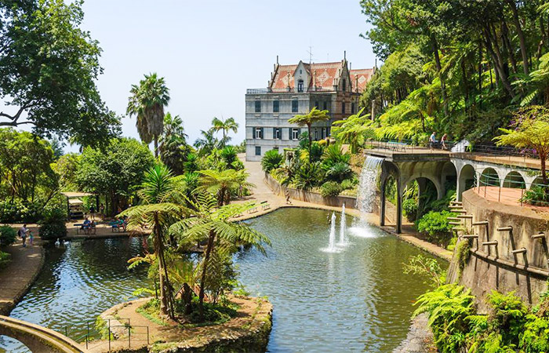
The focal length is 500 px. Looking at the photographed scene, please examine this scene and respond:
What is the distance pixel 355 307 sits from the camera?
1967 centimetres

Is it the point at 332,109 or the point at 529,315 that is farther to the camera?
the point at 332,109

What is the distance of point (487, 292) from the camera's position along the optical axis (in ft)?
51.7

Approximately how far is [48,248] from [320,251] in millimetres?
15887

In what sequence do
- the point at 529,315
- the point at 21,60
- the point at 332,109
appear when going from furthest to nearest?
1. the point at 332,109
2. the point at 21,60
3. the point at 529,315

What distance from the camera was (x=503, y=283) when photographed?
50.2 ft

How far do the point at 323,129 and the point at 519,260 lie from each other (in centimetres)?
5243

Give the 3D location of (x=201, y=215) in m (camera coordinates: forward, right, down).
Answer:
(16.97, -2.48, 1.33)

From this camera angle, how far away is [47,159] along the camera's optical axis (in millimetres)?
36438

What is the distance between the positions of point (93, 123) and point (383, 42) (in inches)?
1137

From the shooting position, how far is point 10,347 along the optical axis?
1622cm

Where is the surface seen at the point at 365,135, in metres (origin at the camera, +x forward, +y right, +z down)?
(51.09, 9.41, -4.24)

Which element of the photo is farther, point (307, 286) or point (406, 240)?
point (406, 240)

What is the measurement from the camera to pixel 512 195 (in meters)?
18.8

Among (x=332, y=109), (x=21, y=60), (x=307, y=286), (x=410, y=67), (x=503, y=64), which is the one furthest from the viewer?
(x=332, y=109)

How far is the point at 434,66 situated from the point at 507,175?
1887cm

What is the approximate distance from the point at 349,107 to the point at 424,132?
2822 cm

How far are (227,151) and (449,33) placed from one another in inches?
1142

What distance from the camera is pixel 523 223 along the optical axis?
48.5ft

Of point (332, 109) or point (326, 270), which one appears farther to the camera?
point (332, 109)

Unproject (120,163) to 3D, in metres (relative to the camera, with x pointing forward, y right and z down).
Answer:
(35.16, -10.92, -0.92)

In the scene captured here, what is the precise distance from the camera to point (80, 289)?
21.7m

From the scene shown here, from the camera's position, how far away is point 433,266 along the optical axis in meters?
20.9
